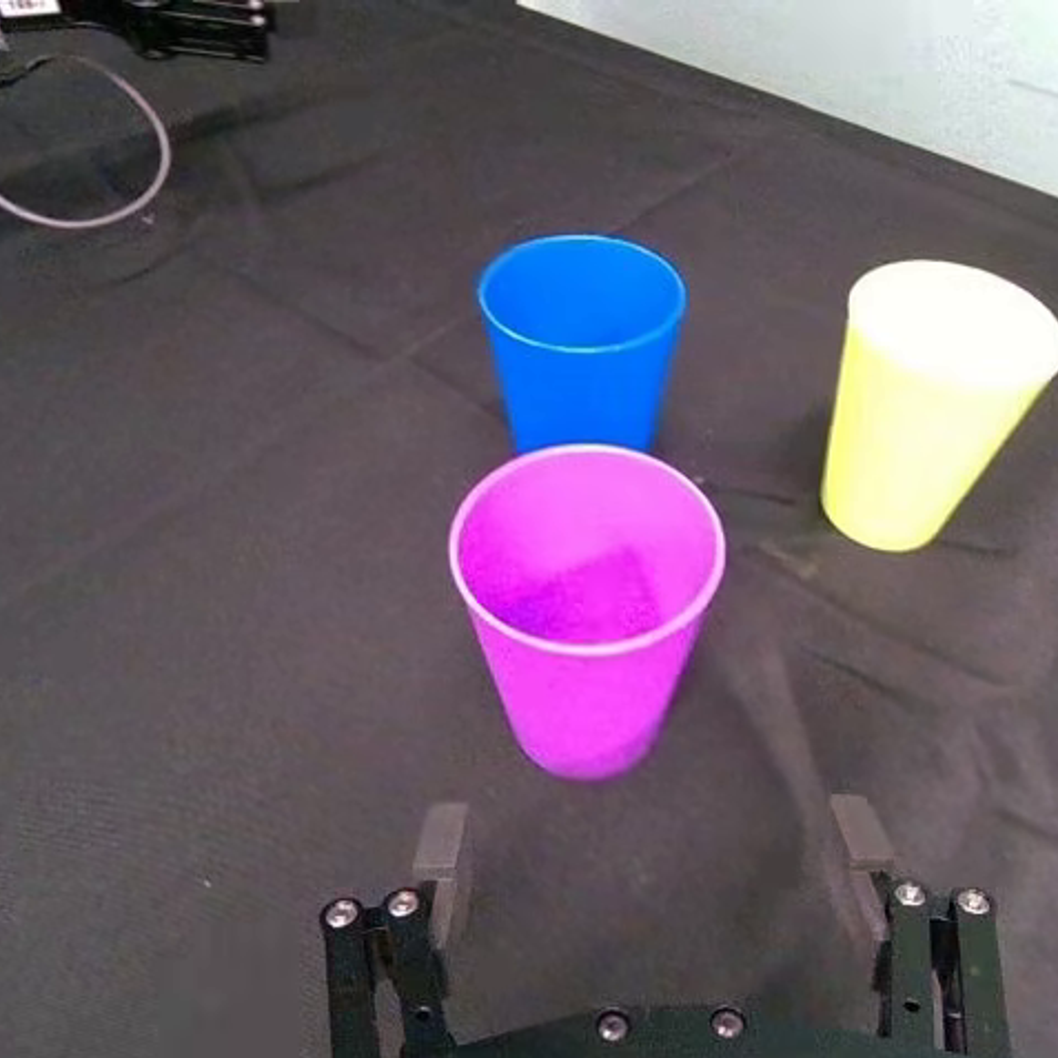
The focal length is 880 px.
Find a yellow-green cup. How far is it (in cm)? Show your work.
Position in the image: (954, 349)
Opposite edges: (925, 542), (967, 266)
Size in pixels = √((967 − 925)² + (542 − 266)²) = 279 px
Physical size ≈ 9.3 cm
Depth = focal length × physical size / size in pixels = 880 × 9.3 / 279 = 29.3 cm
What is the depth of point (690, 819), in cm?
24.7
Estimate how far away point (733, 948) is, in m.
0.224
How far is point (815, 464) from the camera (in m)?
0.340
